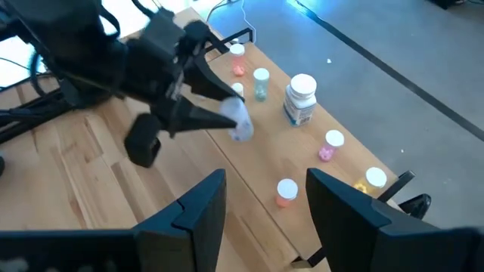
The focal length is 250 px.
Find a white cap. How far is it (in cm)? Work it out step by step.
Position in the image: (375, 174)
Opposite edges: (372, 185), (379, 168)
Apparent size = √((379 − 372)² + (185 − 168)²) = 18 px
Actual size ≈ 2.5 cm
Depth = focal length × actual size ÷ apparent size = 250 × 2.5 ÷ 18 = 34.7 cm
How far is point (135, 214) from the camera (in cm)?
50.9
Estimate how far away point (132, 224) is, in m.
0.50
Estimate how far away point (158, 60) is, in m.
0.23
